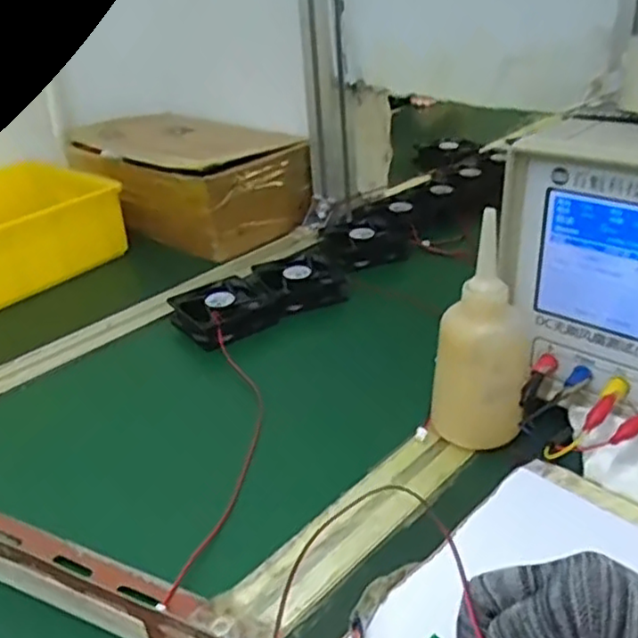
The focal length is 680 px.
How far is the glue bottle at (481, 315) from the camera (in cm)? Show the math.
Opposite edges: (495, 209), (470, 450)
Actual size: about 16.2 cm
Apparent size = sqrt((495 - 470)^2 + (450 - 209)^2) = 242 px
Depth = focal length * actual size / apparent size = 680 * 16.2 / 242 = 45.5 cm
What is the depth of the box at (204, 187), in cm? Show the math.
Opposite edges: (66, 157), (311, 201)
Actual size: about 31.9 cm
Apparent size = sqrt((311 - 66)^2 + (201 - 157)^2) = 249 px
Depth = focal length * actual size / apparent size = 680 * 31.9 / 249 = 87.1 cm
